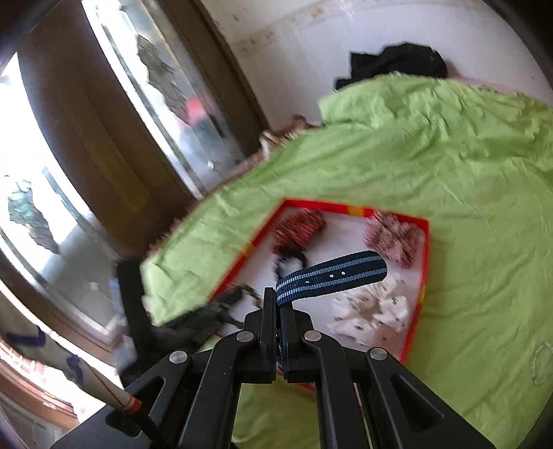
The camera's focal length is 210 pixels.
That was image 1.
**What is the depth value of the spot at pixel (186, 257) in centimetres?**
43.5 cm

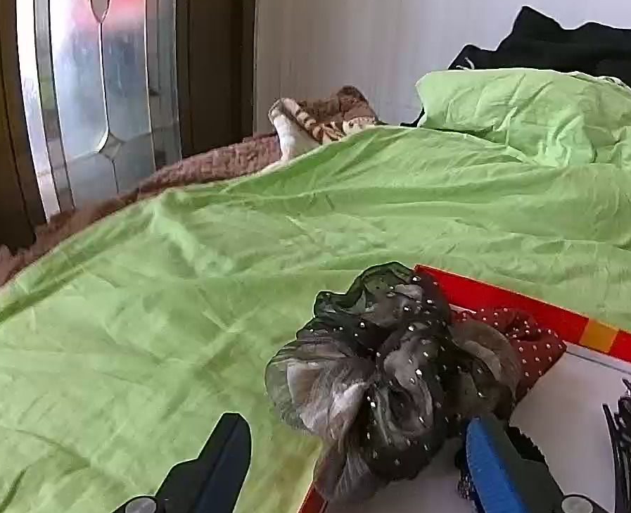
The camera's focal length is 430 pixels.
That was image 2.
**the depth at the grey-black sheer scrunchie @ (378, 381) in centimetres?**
14.4 cm

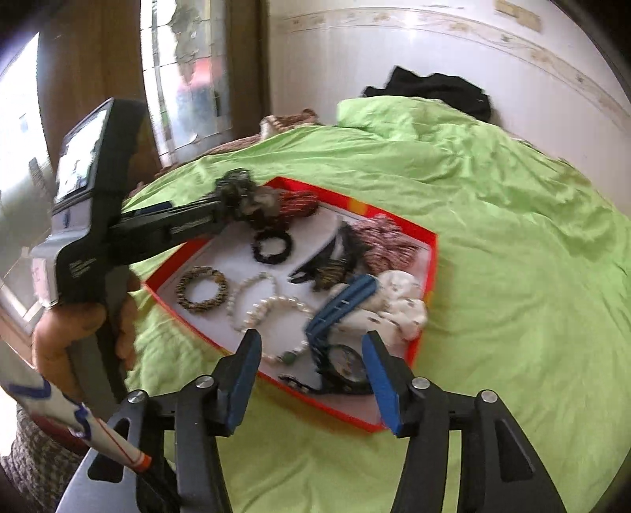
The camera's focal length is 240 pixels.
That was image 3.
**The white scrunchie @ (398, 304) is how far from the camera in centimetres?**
20.8 cm

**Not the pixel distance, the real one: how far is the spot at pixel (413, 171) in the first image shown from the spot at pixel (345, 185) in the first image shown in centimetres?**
16.3 cm

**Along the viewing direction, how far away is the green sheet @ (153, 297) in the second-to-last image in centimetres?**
27.6 cm

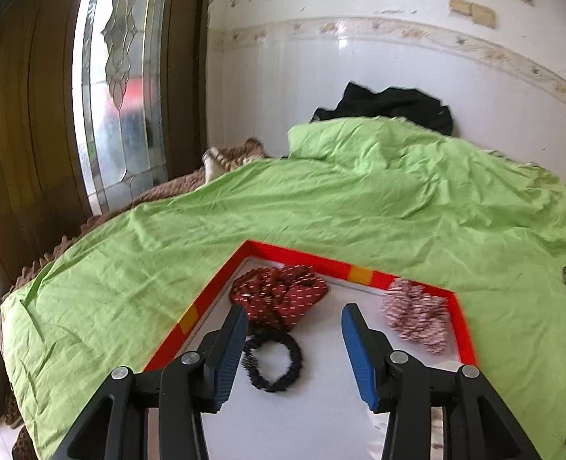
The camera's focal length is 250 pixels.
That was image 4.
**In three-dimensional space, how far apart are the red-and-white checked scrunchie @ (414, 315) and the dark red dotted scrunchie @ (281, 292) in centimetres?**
13.2 cm

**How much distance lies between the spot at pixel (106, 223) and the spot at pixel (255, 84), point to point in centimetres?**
84.8 cm

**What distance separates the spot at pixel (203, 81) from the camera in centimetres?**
90.4 cm

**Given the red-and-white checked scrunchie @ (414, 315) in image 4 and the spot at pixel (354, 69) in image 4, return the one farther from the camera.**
The spot at pixel (354, 69) in image 4

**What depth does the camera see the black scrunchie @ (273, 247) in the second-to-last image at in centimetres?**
29.1 cm

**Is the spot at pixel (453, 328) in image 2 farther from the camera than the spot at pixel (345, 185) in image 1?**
No

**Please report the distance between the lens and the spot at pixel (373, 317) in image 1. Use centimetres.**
19.2 cm

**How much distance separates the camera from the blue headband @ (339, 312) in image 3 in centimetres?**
16.4 cm

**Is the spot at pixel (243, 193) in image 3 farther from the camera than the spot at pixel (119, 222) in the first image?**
No

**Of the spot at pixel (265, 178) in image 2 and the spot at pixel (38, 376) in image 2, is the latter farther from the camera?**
No

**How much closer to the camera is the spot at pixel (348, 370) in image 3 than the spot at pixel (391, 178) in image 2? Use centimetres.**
30.9 cm

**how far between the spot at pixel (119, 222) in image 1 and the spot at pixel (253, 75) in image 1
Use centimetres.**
104.2 cm

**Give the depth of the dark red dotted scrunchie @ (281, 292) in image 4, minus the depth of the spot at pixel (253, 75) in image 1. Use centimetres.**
-70.9 cm

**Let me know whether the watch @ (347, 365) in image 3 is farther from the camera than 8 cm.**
Yes

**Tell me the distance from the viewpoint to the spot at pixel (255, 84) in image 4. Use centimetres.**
92.0 cm

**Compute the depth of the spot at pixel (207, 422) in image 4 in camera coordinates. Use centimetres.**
13.3 cm

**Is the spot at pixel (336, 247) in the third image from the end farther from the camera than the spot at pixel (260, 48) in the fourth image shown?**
No

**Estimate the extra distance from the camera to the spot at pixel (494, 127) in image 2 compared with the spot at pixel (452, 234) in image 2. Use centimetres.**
16.4 cm

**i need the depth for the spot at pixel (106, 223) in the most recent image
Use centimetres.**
35.2 cm

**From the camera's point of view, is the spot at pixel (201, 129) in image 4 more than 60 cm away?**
Yes

